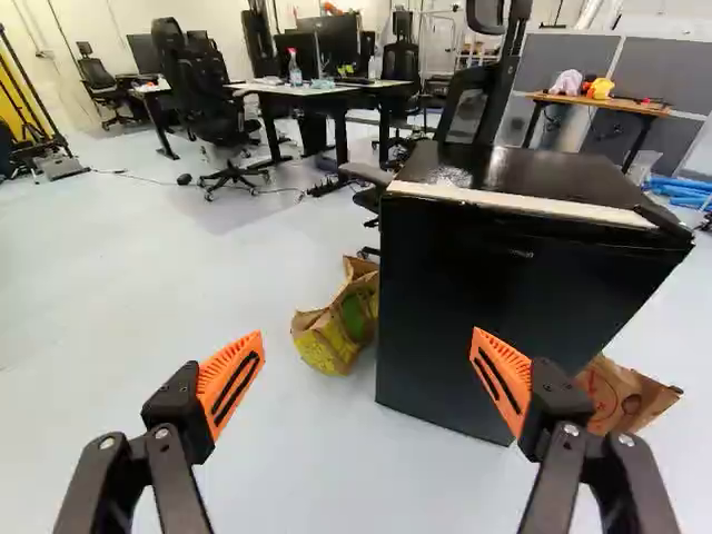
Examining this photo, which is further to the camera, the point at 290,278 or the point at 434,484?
the point at 290,278

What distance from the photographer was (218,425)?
0.129m

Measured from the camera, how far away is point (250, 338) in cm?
16.5

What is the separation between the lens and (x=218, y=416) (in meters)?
0.129

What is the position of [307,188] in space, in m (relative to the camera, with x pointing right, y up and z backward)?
(-0.577, 0.869, -2.548)

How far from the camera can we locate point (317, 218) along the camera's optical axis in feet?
6.800

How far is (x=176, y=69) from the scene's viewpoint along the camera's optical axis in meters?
1.535

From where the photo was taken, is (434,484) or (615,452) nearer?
(615,452)

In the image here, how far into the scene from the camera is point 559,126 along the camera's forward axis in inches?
103.39

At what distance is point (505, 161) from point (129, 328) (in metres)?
1.670

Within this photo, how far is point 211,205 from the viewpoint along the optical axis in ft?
7.541

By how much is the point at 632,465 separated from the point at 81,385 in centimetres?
159.2

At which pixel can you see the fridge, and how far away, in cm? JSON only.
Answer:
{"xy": [478, 300], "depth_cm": 52.6}

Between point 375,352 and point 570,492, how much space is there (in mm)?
1099

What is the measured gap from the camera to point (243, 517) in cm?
73.0

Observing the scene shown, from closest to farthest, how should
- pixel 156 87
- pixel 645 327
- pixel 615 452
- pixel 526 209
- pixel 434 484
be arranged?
pixel 615 452
pixel 526 209
pixel 434 484
pixel 645 327
pixel 156 87

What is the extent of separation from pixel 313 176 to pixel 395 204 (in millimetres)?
2572

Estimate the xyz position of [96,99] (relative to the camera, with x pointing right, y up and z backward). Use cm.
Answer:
(-453.2, 299.9, -421.8)
